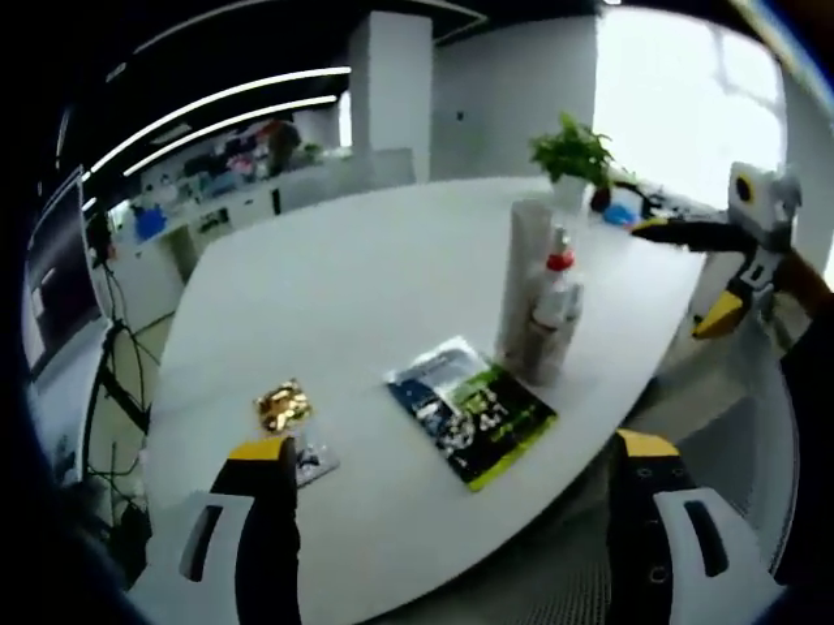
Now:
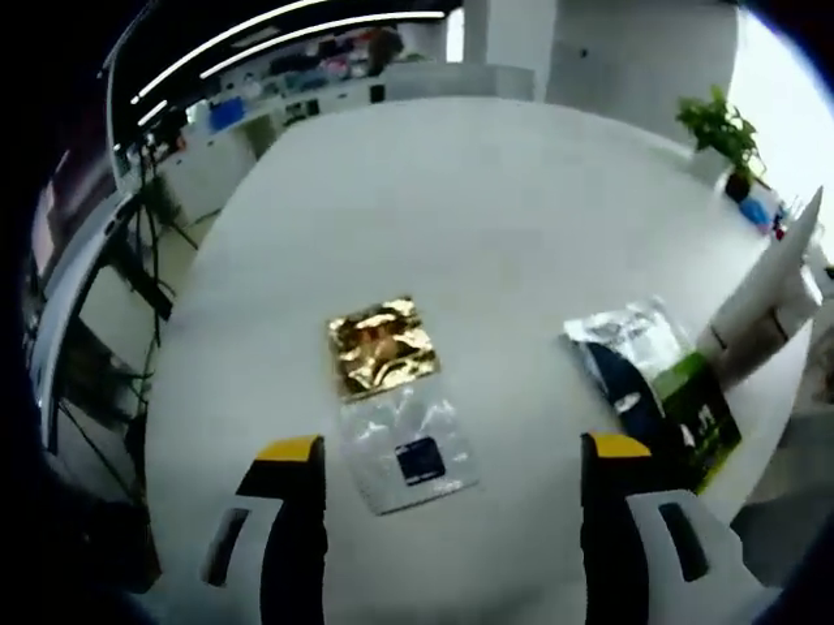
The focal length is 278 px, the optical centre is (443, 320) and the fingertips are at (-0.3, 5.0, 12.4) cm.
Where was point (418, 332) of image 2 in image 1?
[302, 397]
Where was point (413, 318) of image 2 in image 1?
[298, 390]
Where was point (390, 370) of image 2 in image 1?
[288, 420]
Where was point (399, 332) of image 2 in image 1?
[292, 399]
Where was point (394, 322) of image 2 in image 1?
[288, 394]
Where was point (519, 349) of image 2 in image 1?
[358, 394]
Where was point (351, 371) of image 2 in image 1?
[269, 424]
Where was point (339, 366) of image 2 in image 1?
[262, 423]
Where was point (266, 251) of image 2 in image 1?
[209, 362]
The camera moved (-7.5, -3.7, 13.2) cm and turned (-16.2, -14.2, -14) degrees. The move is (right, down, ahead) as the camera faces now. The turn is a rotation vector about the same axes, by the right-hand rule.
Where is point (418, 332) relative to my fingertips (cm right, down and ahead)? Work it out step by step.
Match in image 1: (302, 397)
Lens distortion: too large to triangulate
Depth by eye ≈ 17.7 cm
Right of the camera = (x − centre x) × depth ÷ focal length = (418 − 443) × 17.7 ÷ 278 = -1.6 cm
Down from the camera = (y − centre y) × depth ÷ focal length = (332 − 320) × 17.7 ÷ 278 = 0.8 cm
From the fingertips = (right, down, depth) − fingertips = (-1.6, 0.8, 17.7) − (-0.3, 5.0, 12.4) = (-1.3, -4.2, 5.3) cm
Is that point where the fingertips would close? no
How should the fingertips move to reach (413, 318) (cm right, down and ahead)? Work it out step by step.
Match in image 1: (298, 390)
Lens distortion: too large to triangulate
Depth by eye ≈ 18.3 cm
Right of the camera = (x − centre x) × depth ÷ focal length = (413 − 443) × 18.3 ÷ 278 = -2.0 cm
Down from the camera = (y − centre y) × depth ÷ focal length = (318 − 320) × 18.3 ÷ 278 = -0.1 cm
From the fingertips = (right, down, depth) − fingertips = (-2.0, -0.1, 18.3) − (-0.3, 5.0, 12.4) = (-1.7, -5.1, 5.9) cm
Is that point where the fingertips would close? no
